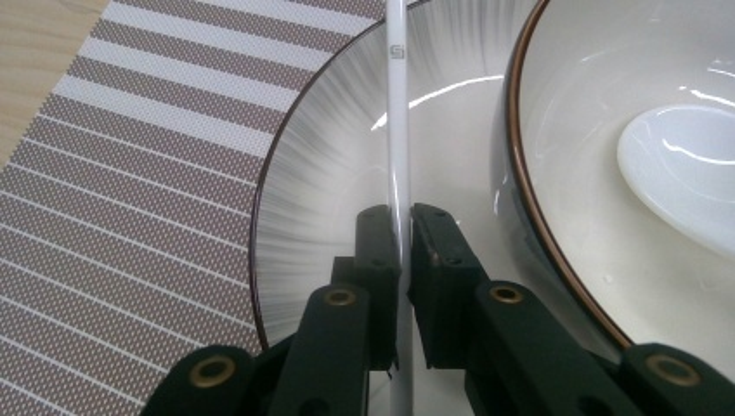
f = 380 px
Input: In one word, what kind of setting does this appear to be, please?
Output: Tabletop
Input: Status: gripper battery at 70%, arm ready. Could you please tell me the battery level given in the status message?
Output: 70%
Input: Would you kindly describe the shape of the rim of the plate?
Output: The plate's rim is curved, as if it were round.
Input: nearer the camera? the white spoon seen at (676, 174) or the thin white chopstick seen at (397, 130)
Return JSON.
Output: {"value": "thin white chopstick"}
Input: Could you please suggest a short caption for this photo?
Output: Gripper holding a slim white stick
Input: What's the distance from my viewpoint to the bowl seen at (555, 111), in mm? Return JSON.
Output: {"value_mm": 121}
